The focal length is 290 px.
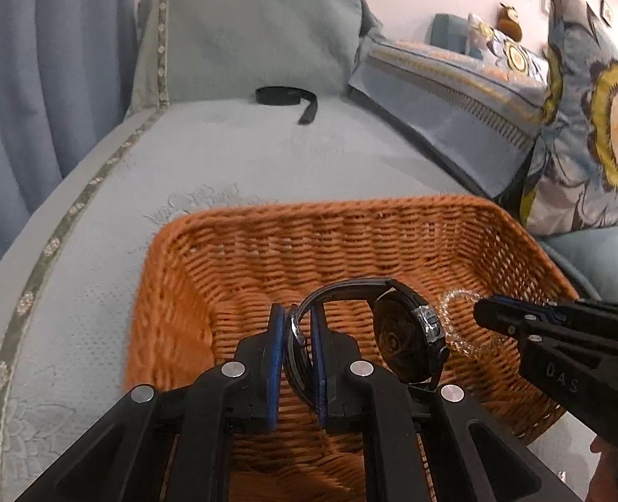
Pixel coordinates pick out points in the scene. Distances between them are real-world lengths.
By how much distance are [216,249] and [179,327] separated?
6.6cm

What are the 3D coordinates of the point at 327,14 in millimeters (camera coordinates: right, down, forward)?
(71, -796, 750)

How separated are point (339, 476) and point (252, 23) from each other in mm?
1055

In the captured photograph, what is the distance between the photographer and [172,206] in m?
0.310

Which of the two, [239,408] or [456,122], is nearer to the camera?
[239,408]

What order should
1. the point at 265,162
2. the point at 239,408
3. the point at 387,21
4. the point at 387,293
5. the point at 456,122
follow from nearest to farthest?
the point at 239,408 → the point at 387,293 → the point at 265,162 → the point at 456,122 → the point at 387,21

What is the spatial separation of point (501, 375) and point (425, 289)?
9.5 centimetres

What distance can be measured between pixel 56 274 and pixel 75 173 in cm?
31.4

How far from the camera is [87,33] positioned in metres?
0.449

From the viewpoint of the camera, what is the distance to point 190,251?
0.606 ft

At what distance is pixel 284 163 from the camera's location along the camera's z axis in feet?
1.362

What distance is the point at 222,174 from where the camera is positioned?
37.9 centimetres

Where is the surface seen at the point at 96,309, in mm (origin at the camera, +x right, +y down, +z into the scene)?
(-176, 50, 194)

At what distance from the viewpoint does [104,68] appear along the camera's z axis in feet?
1.970

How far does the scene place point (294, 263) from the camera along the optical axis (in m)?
0.214

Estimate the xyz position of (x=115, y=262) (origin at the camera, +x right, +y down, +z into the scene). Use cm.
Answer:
(-18.4, 1.3, 23.6)

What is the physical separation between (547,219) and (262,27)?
93.3 cm

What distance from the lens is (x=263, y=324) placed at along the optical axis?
0.189m

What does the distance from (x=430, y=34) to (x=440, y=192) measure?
1106mm

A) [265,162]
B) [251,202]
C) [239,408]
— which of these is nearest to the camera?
[239,408]

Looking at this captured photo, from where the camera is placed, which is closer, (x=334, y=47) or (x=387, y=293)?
(x=387, y=293)

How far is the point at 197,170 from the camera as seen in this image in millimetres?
385

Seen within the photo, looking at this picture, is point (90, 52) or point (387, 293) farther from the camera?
point (90, 52)
